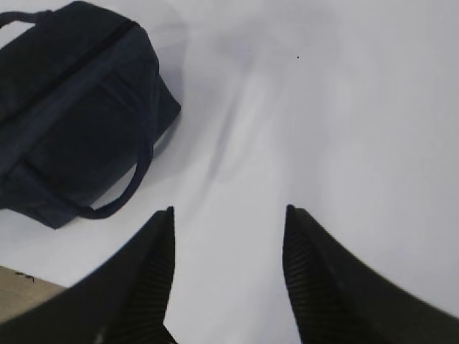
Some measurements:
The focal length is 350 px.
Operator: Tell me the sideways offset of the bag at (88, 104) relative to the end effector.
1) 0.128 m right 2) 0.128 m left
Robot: 2) 0.128 m left
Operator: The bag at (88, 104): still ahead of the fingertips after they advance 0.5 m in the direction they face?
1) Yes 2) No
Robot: 2) No
